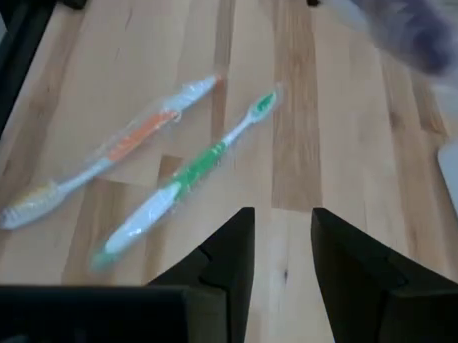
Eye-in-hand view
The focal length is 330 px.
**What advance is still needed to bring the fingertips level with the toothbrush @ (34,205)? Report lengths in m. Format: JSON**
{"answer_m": 0.078}

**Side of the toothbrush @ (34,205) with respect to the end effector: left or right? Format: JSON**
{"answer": "left"}

